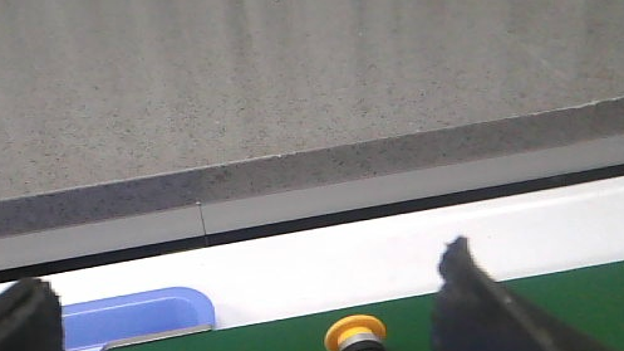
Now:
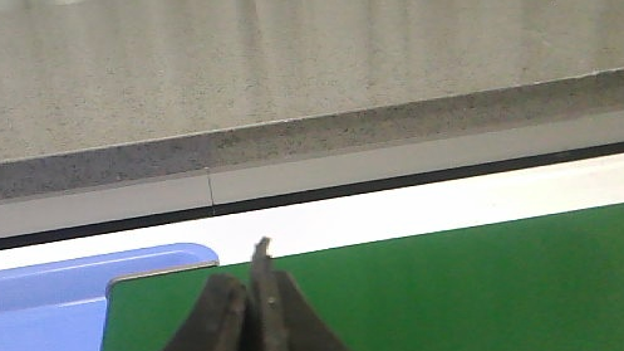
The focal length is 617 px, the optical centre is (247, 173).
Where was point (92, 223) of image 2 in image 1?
[82, 255]
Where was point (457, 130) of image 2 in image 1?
[453, 159]
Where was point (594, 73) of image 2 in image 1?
[593, 103]
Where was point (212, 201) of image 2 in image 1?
[205, 232]
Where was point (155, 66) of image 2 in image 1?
[141, 79]
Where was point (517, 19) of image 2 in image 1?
[514, 28]
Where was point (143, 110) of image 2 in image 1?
[132, 137]
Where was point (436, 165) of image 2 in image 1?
[431, 193]
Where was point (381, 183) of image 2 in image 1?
[375, 210]
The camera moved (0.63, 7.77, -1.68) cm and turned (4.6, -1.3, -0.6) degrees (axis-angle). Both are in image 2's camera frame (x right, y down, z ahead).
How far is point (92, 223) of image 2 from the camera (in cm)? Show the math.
Same point in image 1: (82, 255)
Lens distortion: small
With the camera's turn undone = (82, 255) rotated by (-4.6, 1.3, 0.6) degrees = (94, 304)
Parallax in y = 304 - 223 = 81 px
Pixels from centre = 304 - 173 = 131 px
Depth = (focal length × move down - pixels from centre × move ahead) / parallax = (617 × 7.77 - 131 × (-1.68)) / 81 = (4794.09 - (-220.08)) / 81 = 5014.17 / 81 = 61.9 cm
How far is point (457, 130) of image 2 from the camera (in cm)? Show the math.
Same point in image 1: (453, 159)
Lens distortion: small
With the camera's turn undone = (453, 159) rotated by (-4.6, 1.3, 0.6) degrees = (469, 211)
Parallax in y = 211 - 130 = 81 px
Pixels from centre = 211 - 173 = 38 px
Depth = (focal length × move down - pixels from centre × move ahead) / parallax = (617 × 7.77 - 38 × (-1.68)) / 81 = (4794.09 - (-63.84)) / 81 = 4857.93 / 81 = 60.0 cm
